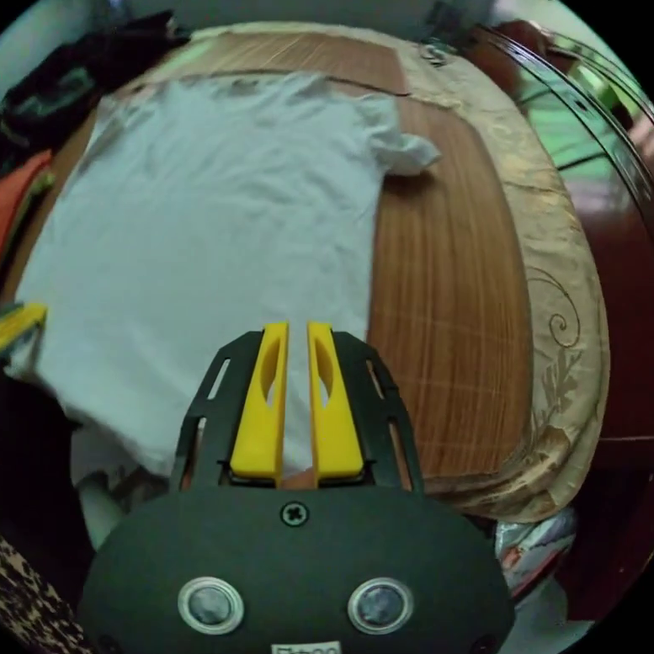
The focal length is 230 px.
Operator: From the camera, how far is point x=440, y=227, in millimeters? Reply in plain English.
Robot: The range from the camera to point x=440, y=227 is 382 millimeters.
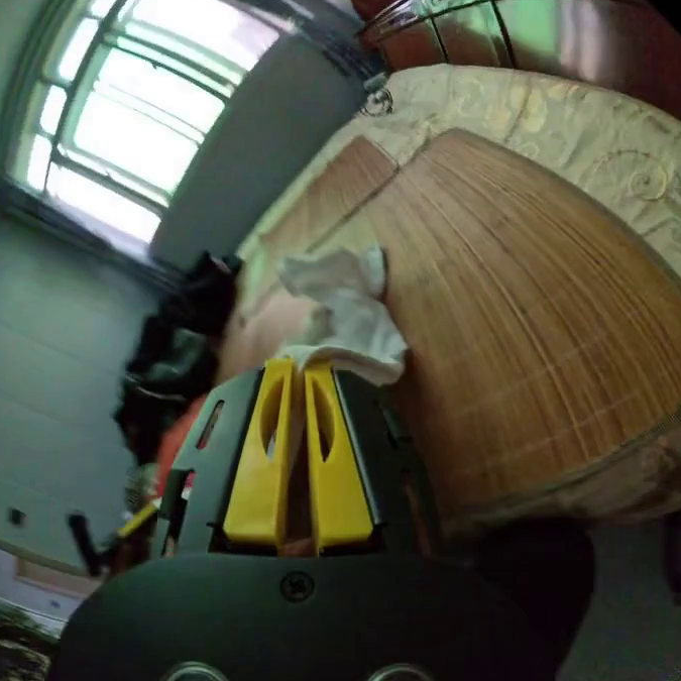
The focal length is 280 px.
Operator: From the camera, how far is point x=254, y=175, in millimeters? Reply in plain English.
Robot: The range from the camera to point x=254, y=175 is 2420 millimeters.
